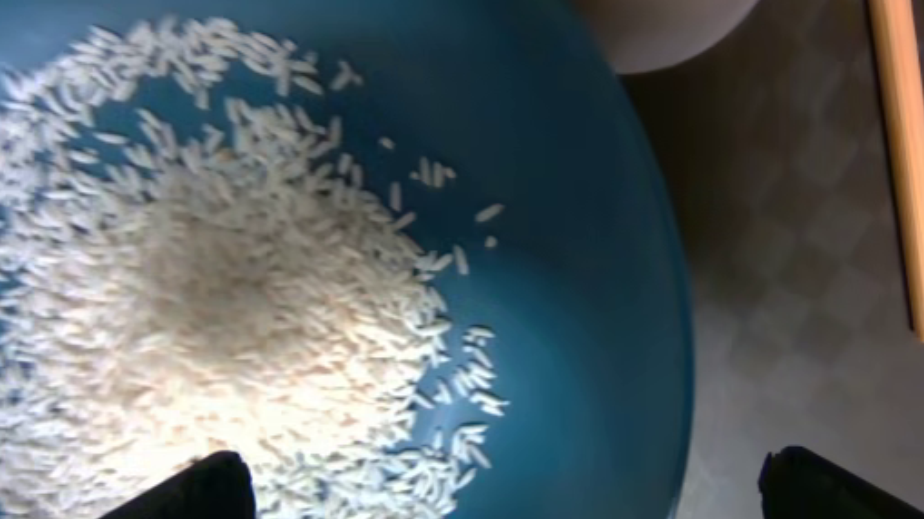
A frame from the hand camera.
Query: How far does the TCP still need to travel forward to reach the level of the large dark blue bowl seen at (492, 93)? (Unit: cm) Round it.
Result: 5 cm
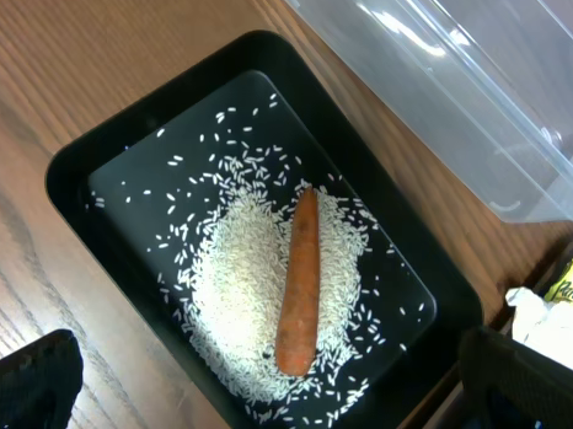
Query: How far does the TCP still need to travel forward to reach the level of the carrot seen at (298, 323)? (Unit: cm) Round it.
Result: 13 cm
